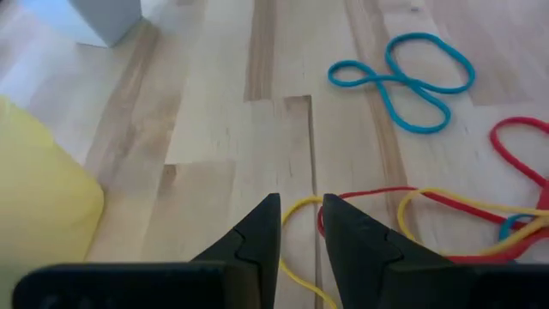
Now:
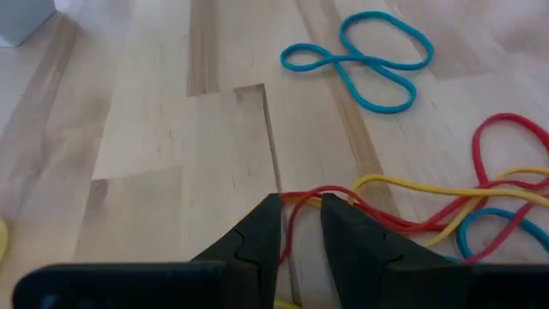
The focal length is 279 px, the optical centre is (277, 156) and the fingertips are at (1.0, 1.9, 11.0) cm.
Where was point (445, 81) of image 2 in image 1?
[482, 106]
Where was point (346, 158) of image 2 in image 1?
[376, 168]
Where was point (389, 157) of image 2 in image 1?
[416, 173]
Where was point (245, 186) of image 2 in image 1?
[286, 185]
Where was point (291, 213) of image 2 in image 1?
[318, 214]
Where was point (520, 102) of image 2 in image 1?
out of view
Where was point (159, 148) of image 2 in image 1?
[218, 142]
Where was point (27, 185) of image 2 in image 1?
[117, 162]
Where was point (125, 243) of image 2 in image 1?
[188, 218]
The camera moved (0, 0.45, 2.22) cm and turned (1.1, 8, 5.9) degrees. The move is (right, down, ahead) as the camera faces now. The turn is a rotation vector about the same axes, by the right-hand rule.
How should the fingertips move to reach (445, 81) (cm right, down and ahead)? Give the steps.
Same point in image 1: (482, 106)
Lens distortion: small
With the camera's turn undone = (482, 106) rotated by (-1.1, -8, -5.9) degrees = (422, 98)
Shift in x = 422 - 445 = -23 px
Pixels from centre = 422 - 277 = 145 px
Depth = (focal length · move right - pixels from centre · move ahead) / shift = (279 · 0 - 145 · 2.22) / (-23) = (0 - 321.9) / (-23) = -321.9 / (-23) = 14.0 cm
Right of the camera ≈ 8.6 cm
Down from the camera ≈ -3.9 cm
Offset = (right, down, depth) - fingertips = (8.6, -3.9, 14.0) - (1.0, 1.9, 11.0) = (7.6, -5.8, 3.0) cm
Between the fingers? no
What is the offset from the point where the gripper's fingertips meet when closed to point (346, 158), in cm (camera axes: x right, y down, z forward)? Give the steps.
Same point in image 1: (376, 168)
Lens distortion: small
With the camera's turn undone = (376, 168) rotated by (-1.1, -8, -5.9) degrees = (335, 165)
Shift in x = 335 - 346 = -11 px
Pixels from centre = 335 - 277 = 58 px
Depth = (focal length · move right - pixels from centre · move ahead) / shift = (279 · 0 - 58 · 2.22) / (-11) = (0 - 128.76) / (-11) = -128.76 / (-11) = 11.7 cm
Right of the camera = (x - centre x) · depth / focal length = (346 - 277) · 11.7 / 279 = 2.9 cm
Down from the camera = (y - centre y) · depth / focal length = (158 - 156) · 11.7 / 279 = 0.1 cm
Offset = (right, down, depth) - fingertips = (2.9, 0.1, 11.7) - (1.0, 1.9, 11.0) = (1.9, -1.8, 0.7) cm
Between the fingers? maybe
